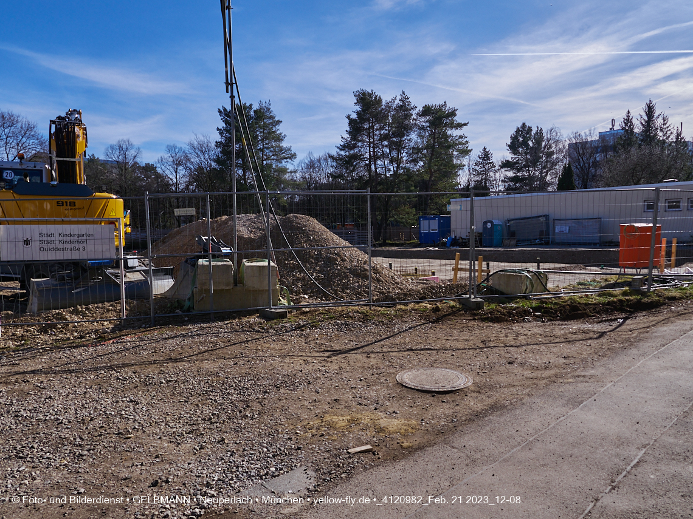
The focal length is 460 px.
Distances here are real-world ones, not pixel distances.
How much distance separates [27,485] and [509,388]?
4.40m

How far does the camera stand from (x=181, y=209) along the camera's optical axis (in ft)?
29.8

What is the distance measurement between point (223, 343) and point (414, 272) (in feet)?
35.2

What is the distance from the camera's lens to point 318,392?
500cm

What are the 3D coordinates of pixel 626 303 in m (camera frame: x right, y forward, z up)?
(5.42, 8.91, -0.86)

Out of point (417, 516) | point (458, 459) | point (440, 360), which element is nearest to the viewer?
point (417, 516)

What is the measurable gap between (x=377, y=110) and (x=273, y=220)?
105ft

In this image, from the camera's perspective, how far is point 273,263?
32.1 feet

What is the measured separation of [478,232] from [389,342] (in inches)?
1090

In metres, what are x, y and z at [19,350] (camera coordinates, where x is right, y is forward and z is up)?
(-4.94, 6.95, -1.38)

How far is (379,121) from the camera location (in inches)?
1726

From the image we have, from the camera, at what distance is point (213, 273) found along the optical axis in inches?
341

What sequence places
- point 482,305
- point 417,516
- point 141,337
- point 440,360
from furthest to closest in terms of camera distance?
1. point 482,305
2. point 141,337
3. point 440,360
4. point 417,516

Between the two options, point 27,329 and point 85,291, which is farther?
point 85,291

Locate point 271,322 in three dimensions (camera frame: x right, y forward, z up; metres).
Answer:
(-1.33, 8.18, -1.12)

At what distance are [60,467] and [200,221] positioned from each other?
16.4m

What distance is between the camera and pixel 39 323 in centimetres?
780

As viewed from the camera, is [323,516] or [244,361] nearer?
[323,516]

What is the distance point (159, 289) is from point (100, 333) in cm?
321

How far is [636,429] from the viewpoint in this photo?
3891mm

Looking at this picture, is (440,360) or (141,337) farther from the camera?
(141,337)

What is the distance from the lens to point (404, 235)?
127ft

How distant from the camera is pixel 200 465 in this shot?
3510 mm
